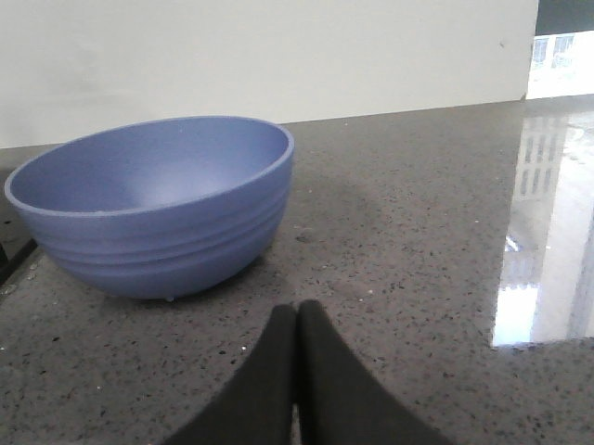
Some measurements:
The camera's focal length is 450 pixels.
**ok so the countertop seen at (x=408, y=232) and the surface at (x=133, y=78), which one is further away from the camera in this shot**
the surface at (x=133, y=78)

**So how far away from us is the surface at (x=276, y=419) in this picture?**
66 mm

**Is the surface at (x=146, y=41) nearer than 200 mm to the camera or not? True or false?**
false

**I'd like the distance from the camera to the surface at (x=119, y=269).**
203 mm

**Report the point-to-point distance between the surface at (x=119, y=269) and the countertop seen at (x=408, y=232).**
181 mm

